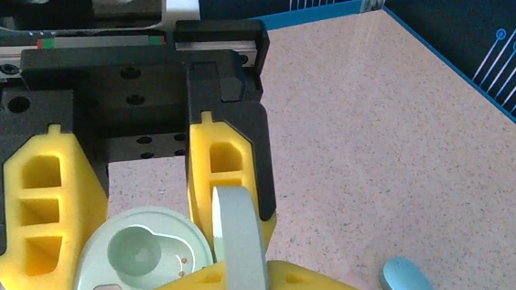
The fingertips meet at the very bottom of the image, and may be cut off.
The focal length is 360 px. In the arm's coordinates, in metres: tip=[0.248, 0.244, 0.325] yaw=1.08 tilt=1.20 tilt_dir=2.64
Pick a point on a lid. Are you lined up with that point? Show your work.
Lid: at (240, 263)
Going straight down, the gripper lands at: (253, 279)
Error right in the picture: about -0.004 m
Error up in the picture: about -0.005 m, after correcting for the viewing angle (in raw pixels, the point is above the landing spot)
Picture right, in the arm's axes = (cos(yaw), sin(yaw)) = (cos(1.08), sin(1.08)) = (0.471, 0.882)
Picture up, in the arm's axes = (-sin(yaw), cos(yaw)) = (-0.882, 0.471)
Move = error right * picture right + error up * picture up = -0.004 * (0.471, 0.882) + (-0.005) * (-0.882, 0.471) = (0.003, -0.006) m
New position = tip + move = (0.248, 0.244) + (0.003, -0.006) = (0.251, 0.238) m
Distance to move = sqrt(0.003^2 + (-0.006)^2) = 0.007 m
Lined up (within 0.02 m)? 0.007 < 0.02, so yes
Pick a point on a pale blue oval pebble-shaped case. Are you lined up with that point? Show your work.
Pale blue oval pebble-shaped case: at (407, 284)
Going straight down, the gripper lands at: (253, 279)
Error right in the picture: about 0.171 m
Error up in the picture: about 0.108 m
Picture right, in the arm's axes = (cos(yaw), sin(yaw)) = (cos(1.08), sin(1.08)) = (0.471, 0.882)
Picture up, in the arm's axes = (-sin(yaw), cos(yaw)) = (-0.882, 0.471)
Move = error right * picture right + error up * picture up = 0.171 * (0.471, 0.882) + 0.108 * (-0.882, 0.471) = (-0.015, 0.202) m
New position = tip + move = (0.248, 0.244) + (-0.015, 0.202) = (0.233, 0.446) m
Distance to move = sqrt((-0.015)^2 + 0.202^2) = 0.203 m
Lined up (within 0.02 m)? 0.203 >= 0.02, so no
